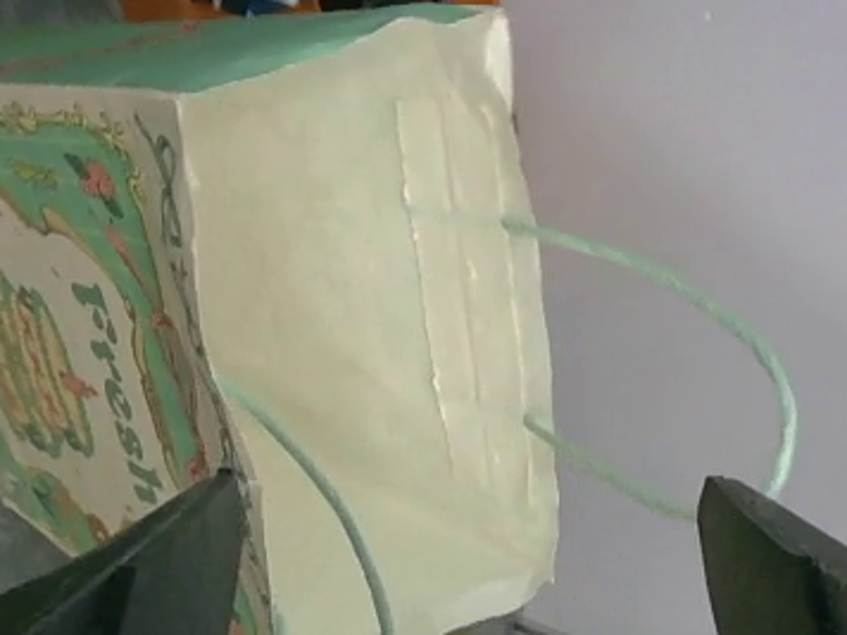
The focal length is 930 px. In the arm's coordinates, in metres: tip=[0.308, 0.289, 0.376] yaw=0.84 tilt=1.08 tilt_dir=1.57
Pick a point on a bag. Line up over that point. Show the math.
Bag: at (155, 222)
Spot straight below the gripper: left of the picture
Error right in the picture ≈ 0.027 m
Error up in the picture ≈ 0.037 m
Picture right, in the arm's axes = (cos(yaw), sin(yaw)) = (cos(0.84), sin(0.84)) = (0.667, 0.745)
Picture up, in the arm's axes = (-sin(yaw), cos(yaw)) = (-0.745, 0.667)
Move = error right × picture right + error up × picture up = 0.027 × (0.667, 0.745) + 0.037 × (-0.745, 0.667) = (-0.010, 0.045) m
Target = tip + move = (0.308, 0.289) + (-0.010, 0.045) = (0.298, 0.334) m
Length of the move = √((-0.010)² + 0.045²) = 0.046 m
Lined up to begin with (within 0.02 m)? 0.046 ≥ 0.02, so no
